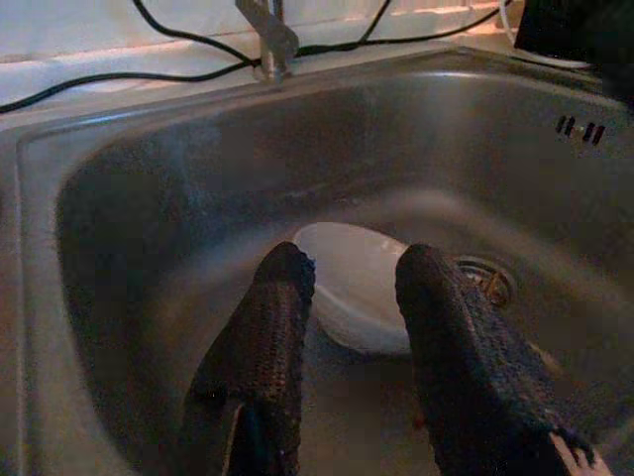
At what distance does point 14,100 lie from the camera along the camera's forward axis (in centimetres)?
35.1

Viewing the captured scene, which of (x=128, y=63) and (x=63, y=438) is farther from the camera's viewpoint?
(x=128, y=63)

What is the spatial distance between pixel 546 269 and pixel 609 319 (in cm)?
7.8

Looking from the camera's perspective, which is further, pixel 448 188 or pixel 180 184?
pixel 448 188

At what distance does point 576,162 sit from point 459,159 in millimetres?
128

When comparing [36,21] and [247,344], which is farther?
[36,21]

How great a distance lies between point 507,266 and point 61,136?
0.468 meters

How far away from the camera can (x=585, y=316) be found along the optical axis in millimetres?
406

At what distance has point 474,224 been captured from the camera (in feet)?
1.657

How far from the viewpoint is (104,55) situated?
1.231 ft

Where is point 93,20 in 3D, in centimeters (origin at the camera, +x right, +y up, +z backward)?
(-21.0, 20.0, -36.1)

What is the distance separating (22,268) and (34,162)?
12.5 centimetres

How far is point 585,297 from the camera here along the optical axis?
418 mm

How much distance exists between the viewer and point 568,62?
18.01 inches

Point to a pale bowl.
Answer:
(358, 298)

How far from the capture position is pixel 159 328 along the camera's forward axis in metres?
0.353

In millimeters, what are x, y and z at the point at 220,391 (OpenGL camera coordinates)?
(-16, -23, -61)

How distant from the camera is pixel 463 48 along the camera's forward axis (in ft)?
1.716
